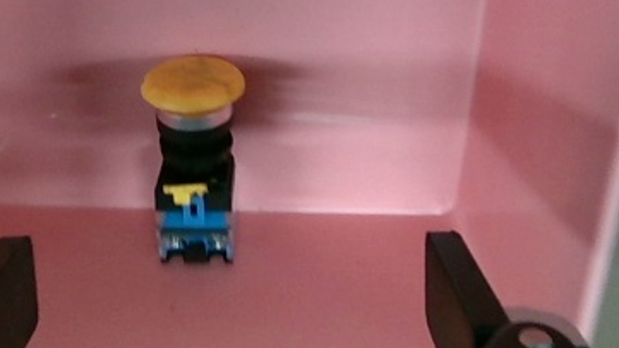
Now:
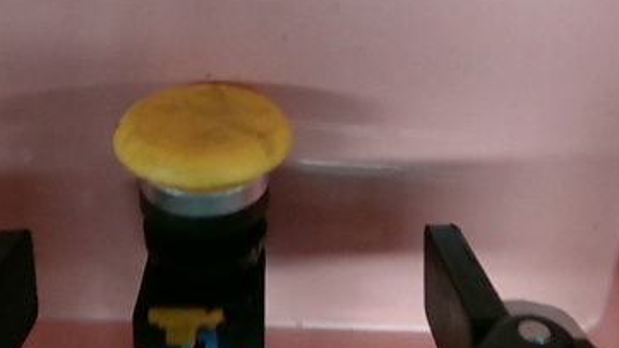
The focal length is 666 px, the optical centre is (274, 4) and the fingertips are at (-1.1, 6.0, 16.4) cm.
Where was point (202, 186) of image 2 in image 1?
[191, 112]
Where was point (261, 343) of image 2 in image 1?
[229, 206]
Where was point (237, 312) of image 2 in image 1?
[215, 187]
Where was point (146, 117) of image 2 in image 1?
[159, 76]
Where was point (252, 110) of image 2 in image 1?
[221, 71]
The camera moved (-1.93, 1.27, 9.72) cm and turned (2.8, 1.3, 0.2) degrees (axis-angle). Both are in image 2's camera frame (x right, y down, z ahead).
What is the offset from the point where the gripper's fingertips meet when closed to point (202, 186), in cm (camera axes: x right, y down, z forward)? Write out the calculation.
In image 1: (191, 112)
Lens distortion: small
Corrected for the turn = (191, 112) rotated by (-2.8, -1.3, -0.2) degrees = (175, 146)
Parallax in y = 146 − 186 = -40 px
Pixels from centre = 146 − 4 = 142 px
Depth = (focal length × move down − pixels from centre × move ahead) ÷ parallax = (666 × 1.27 − 142 × 9.72) ÷ (-40) = (845.82 − 1380.24) ÷ (-40) = -534.42 ÷ (-40) = 13.4 cm
Right of the camera = (x − centre x) × depth ÷ focal length = (202 − 274) × 13.4 ÷ 666 = -1.4 cm
Down from the camera = (y − centre y) × depth ÷ focal length = (186 − 4) × 13.4 ÷ 666 = 3.7 cm
Offset = (right, down, depth) − fingertips = (-1.4, 3.7, 13.4) − (-1.1, 6.0, 16.4) = (-0.3, -2.3, -3.0) cm
Between the fingers? no
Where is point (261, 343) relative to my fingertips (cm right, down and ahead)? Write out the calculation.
In image 1: (229, 206)
Lens distortion: small
Corrected for the turn = (229, 206) rotated by (-2.8, -1.3, -0.2) degrees = (214, 243)
Parallax in y = 243 − 343 = -100 px
Pixels from centre = 243 − 4 = 239 px
Depth = (focal length × move down − pixels from centre × move ahead) ÷ parallax = (666 × 1.27 − 239 × 9.72) ÷ (-100) = (845.82 − 2323.08) ÷ (-100) = -1477.26 ÷ (-100) = 14.8 cm
Right of the camera = (x − centre x) × depth ÷ focal length = (261 − 274) × 14.8 ÷ 666 = -0.3 cm
Down from the camera = (y − centre y) × depth ÷ focal length = (343 − 4) × 14.8 ÷ 666 = 7.5 cm
Offset = (right, down, depth) − fingertips = (-0.3, 7.5, 14.8) − (-1.1, 6.0, 16.4) = (0.8, 1.5, -1.6) cm
Between the fingers? maybe
